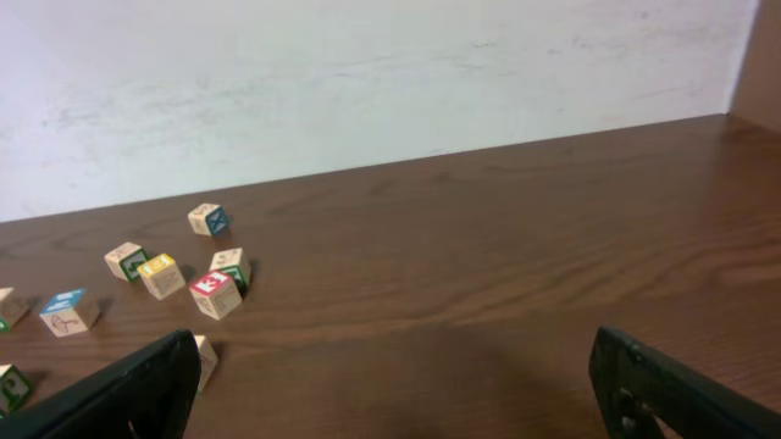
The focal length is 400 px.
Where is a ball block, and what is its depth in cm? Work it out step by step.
Location: (215, 292)
Edge pixels: (204, 275), (228, 312)
Apparent size = sqrt((228 - 204)^2 + (312 - 275)^2) = 44 px
Real size: about 4.1 cm
Depth = focal length * real size / apparent size = 400 * 4.1 / 44 = 37.3 cm
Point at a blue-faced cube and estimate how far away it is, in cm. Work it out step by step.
Location: (208, 218)
Edge pixels: (192, 227), (224, 212)
Apparent size = sqrt((224 - 192)^2 + (227 - 212)^2) = 35 px
Real size: about 4.3 cm
Depth = focal length * real size / apparent size = 400 * 4.3 / 35 = 49.1 cm
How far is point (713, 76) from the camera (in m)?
0.577
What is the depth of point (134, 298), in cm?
40.5
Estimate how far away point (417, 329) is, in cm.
32.0
